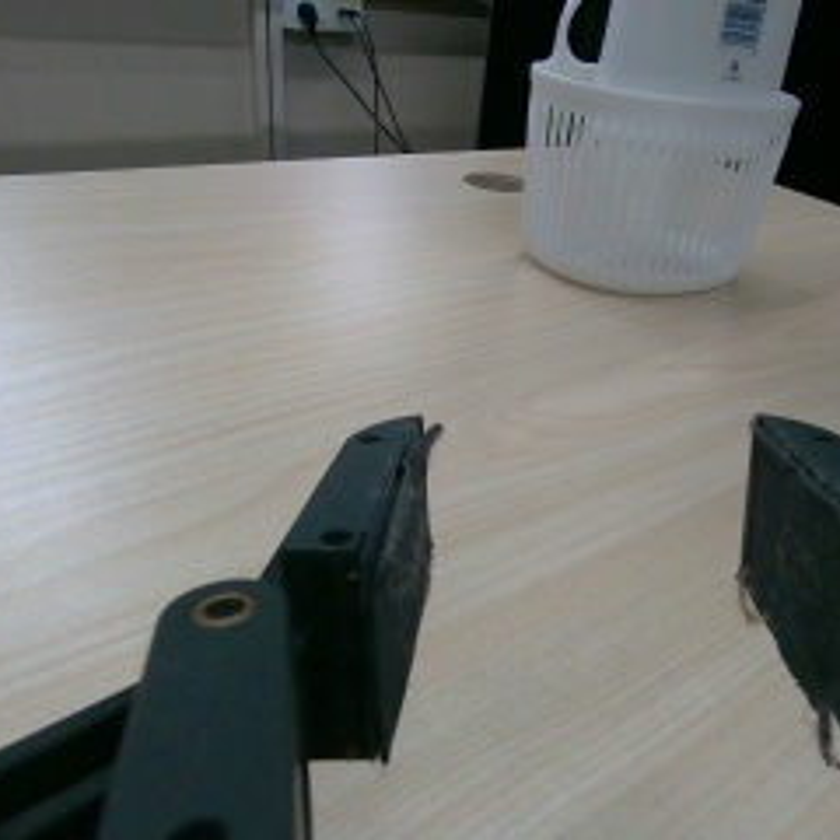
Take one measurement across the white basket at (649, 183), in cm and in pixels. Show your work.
Physical size ≈ 12.2 cm
Edges: (531, 151), (765, 209)
Apparent size = sqrt((765 - 531)^2 + (209 - 151)^2) = 241 px
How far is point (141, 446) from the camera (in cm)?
23.1
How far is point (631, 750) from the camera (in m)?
0.163
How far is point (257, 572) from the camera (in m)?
0.193
